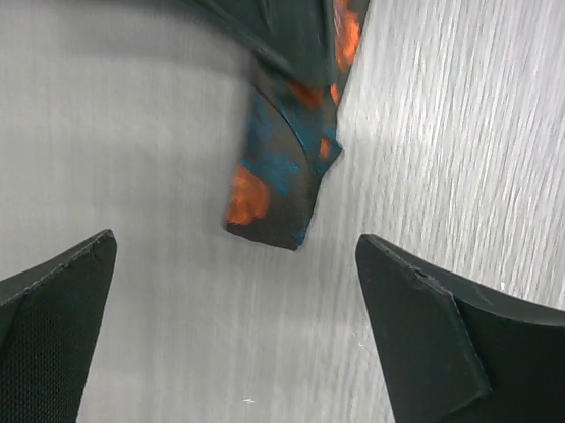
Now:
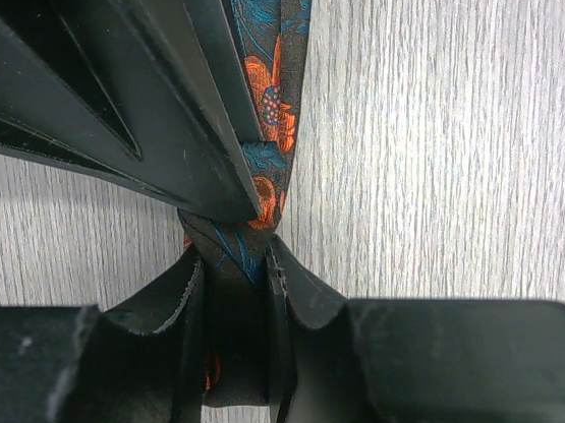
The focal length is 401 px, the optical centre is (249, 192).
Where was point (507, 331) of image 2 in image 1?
on the gripper
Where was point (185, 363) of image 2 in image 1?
on the gripper
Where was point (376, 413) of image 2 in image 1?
on the gripper
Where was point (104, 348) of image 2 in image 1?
on the gripper
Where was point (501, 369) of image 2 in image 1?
on the gripper
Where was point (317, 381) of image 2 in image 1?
on the gripper
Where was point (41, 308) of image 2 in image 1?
on the gripper
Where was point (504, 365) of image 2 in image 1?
on the gripper
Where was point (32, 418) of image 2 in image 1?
on the gripper
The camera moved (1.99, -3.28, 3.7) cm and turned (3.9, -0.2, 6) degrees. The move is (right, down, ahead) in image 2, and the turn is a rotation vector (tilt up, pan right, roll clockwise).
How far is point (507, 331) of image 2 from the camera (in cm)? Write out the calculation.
Match in image 1: it moves with the camera, so can't triangulate
Depth by eye: about 3.3 cm
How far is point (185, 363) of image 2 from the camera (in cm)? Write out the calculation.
Match in image 1: it moves with the camera, so can't triangulate
Depth by eye: about 8.6 cm
